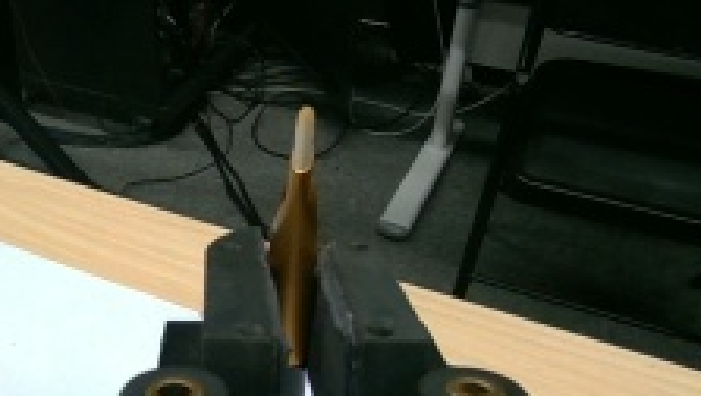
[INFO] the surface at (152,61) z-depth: 159.4 cm
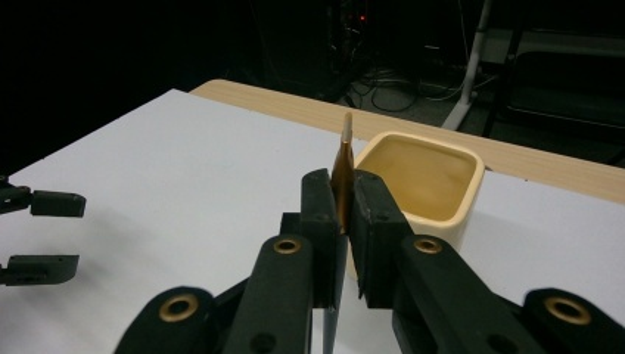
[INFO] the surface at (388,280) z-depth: 7.8 cm
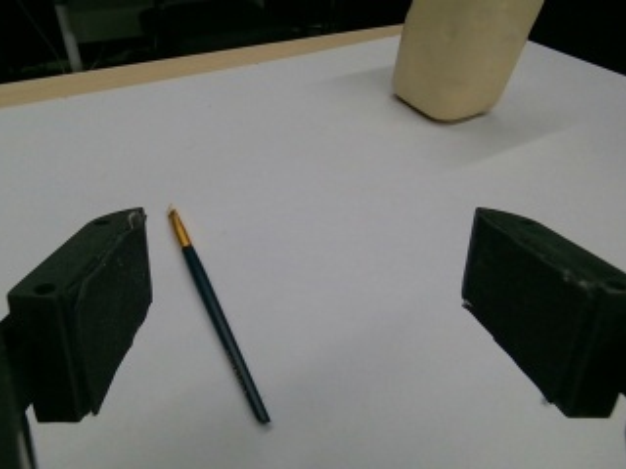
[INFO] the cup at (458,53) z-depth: 35.3 cm
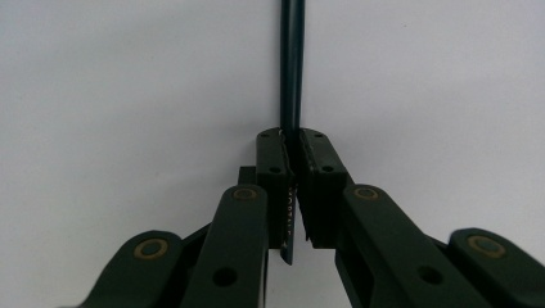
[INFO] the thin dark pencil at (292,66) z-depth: 9.6 cm
